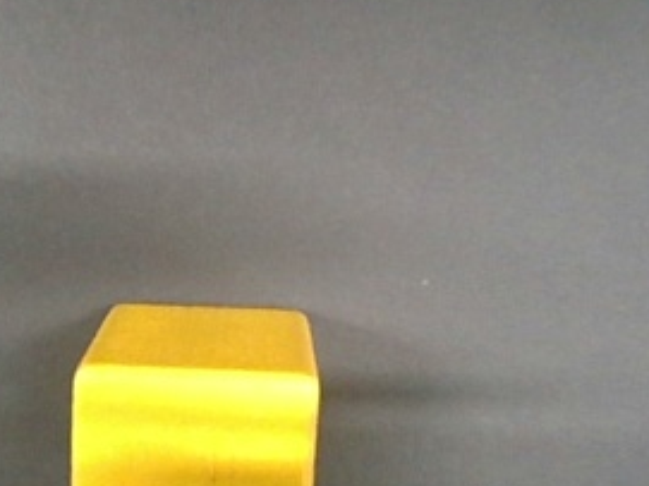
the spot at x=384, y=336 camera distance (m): 0.24
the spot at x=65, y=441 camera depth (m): 0.24
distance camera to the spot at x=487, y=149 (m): 0.23
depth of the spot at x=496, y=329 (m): 0.24
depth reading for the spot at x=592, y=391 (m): 0.25
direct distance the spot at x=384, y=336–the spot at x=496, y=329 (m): 0.03
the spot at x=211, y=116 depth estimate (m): 0.23
